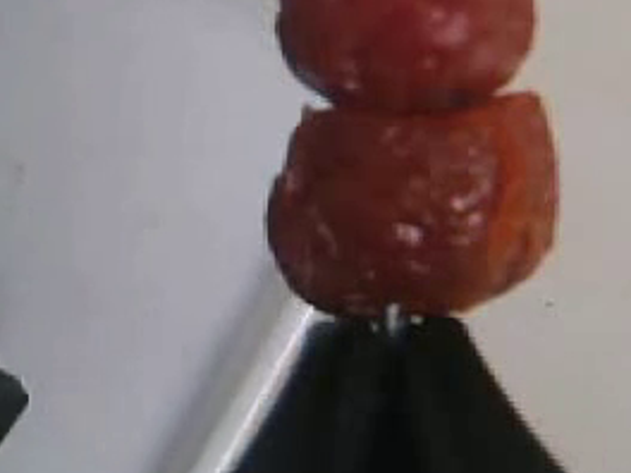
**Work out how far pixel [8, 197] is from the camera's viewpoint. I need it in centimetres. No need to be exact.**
33 centimetres.

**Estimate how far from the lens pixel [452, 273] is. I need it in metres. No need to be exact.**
0.11 metres.

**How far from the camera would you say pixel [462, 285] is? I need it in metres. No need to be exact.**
0.11 metres.

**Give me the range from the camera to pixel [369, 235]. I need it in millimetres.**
106 millimetres.

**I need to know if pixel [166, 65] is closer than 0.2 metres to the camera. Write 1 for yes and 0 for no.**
0

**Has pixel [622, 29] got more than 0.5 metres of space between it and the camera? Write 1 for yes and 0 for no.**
0

